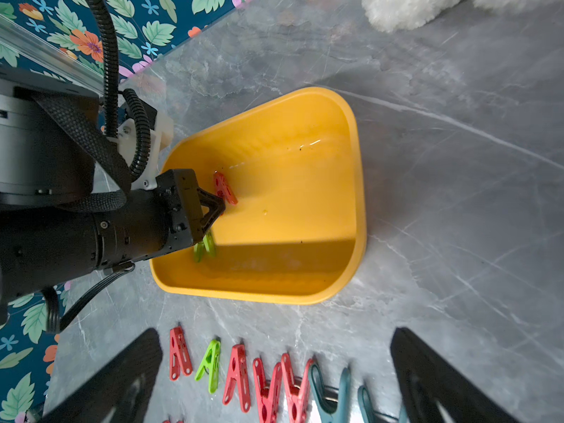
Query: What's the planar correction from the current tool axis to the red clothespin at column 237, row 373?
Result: 3.5 cm left, then 16.9 cm down
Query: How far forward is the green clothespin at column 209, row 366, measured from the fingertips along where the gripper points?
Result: 10.4 cm
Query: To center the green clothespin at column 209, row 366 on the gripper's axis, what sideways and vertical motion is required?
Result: 7.1 cm left, then 18.7 cm down
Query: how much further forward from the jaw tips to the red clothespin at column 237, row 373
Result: 8.6 cm
